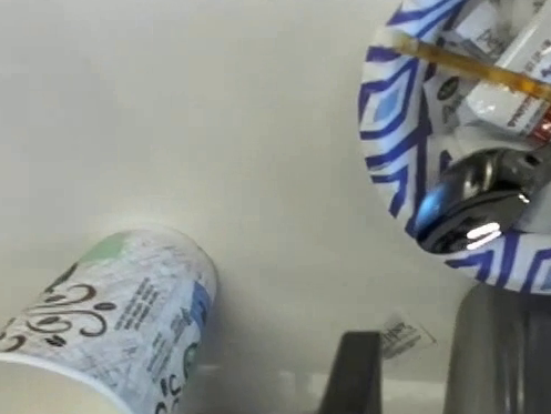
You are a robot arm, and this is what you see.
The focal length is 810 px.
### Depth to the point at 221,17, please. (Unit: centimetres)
34.3

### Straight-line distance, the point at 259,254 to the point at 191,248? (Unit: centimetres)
3.2

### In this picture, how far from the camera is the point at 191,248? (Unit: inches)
15.9

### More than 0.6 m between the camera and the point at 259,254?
nope

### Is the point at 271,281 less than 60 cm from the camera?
yep

